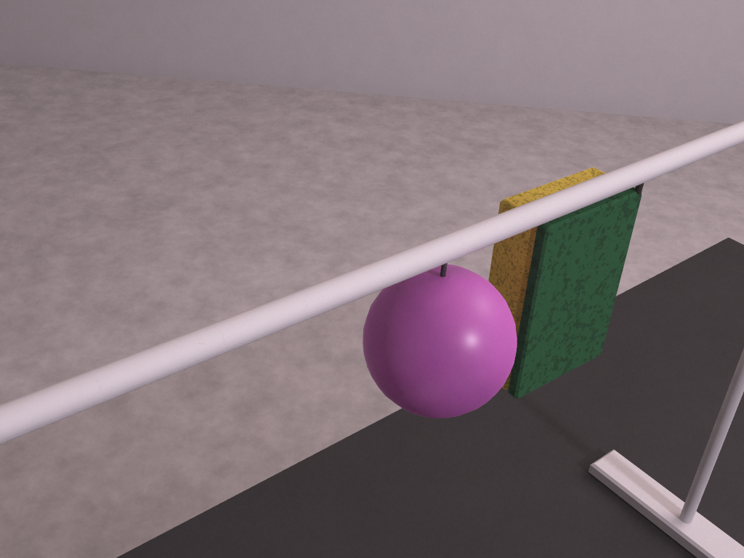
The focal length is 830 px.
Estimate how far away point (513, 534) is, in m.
0.63
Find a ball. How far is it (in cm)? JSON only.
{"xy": [440, 342], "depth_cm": 28.0}
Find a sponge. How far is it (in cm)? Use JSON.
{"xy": [562, 281], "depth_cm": 34.6}
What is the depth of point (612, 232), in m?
0.35
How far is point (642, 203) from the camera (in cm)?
237.5
